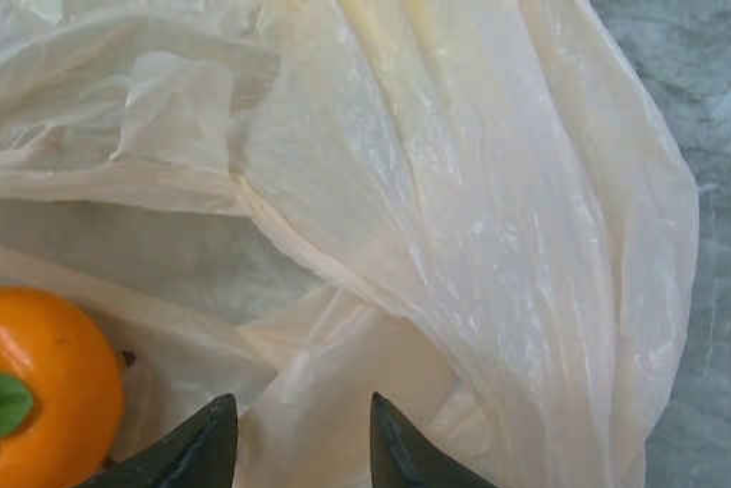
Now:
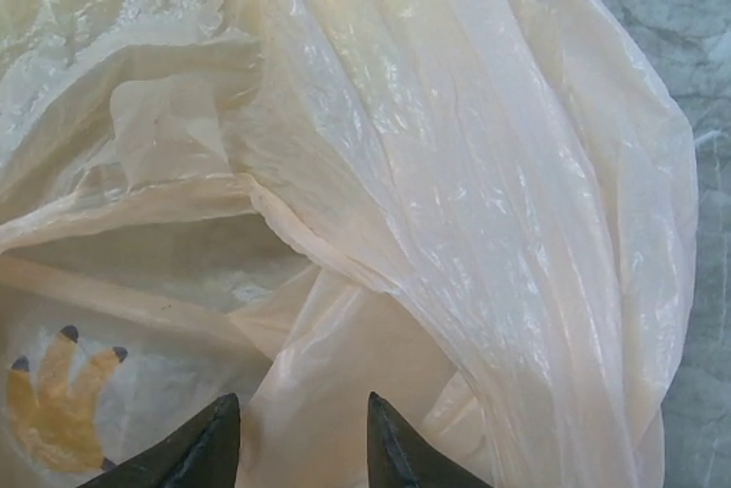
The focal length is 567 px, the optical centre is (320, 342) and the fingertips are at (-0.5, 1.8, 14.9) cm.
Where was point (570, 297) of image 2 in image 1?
[570, 334]
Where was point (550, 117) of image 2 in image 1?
[566, 165]
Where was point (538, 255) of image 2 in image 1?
[545, 291]
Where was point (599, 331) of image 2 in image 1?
[592, 369]
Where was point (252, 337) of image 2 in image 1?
[262, 350]
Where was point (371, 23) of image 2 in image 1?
[411, 58]
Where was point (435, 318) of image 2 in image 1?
[448, 341]
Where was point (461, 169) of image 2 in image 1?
[481, 205]
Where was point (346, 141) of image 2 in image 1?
[378, 168]
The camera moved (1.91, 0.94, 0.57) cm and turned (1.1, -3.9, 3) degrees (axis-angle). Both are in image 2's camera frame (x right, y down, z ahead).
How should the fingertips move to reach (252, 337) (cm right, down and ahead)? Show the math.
Same point in image 1: (262, 350)
Lens distortion: small
With the camera's turn undone = (262, 350) rotated by (-1.1, 3.9, -3) degrees = (302, 363)
Shift in x = 302 - 252 = 50 px
Pixels from centre = 302 - 320 = -18 px
Depth = (focal length * move right - pixels from centre * move ahead) / shift = (567 * 1.91 - (-18) * 0.57) / 50 = (1082.97 - (-10.26)) / 50 = 1093.23 / 50 = 21.9 cm
Right of the camera = (x - centre x) * depth / focal length = (252 - 320) * 21.9 / 567 = -2.6 cm
Down from the camera = (y - centre y) * depth / focal length = (337 - 342) * 21.9 / 567 = -0.2 cm
From the fingertips = (right, down, depth) - fingertips = (-2.6, -0.2, 21.9) - (-0.5, 1.8, 14.9) = (-2.1, -2.0, 7.0) cm
Would the fingertips close on that exact spot? no
